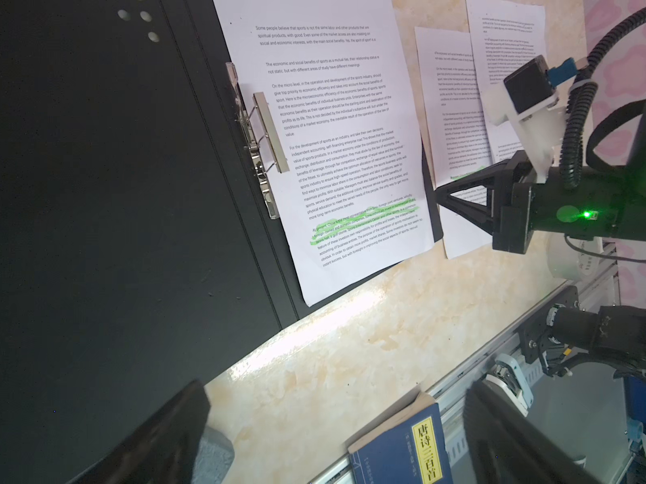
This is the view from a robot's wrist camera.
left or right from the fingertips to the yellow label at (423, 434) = Right
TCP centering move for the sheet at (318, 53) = 0.013 m left, 0.127 m up
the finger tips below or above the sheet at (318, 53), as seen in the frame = Below
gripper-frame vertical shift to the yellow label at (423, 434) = 0.280 m down
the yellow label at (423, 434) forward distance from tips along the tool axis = 0.147 m
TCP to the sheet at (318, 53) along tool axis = 0.286 m
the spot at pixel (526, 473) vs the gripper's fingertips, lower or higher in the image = Lower
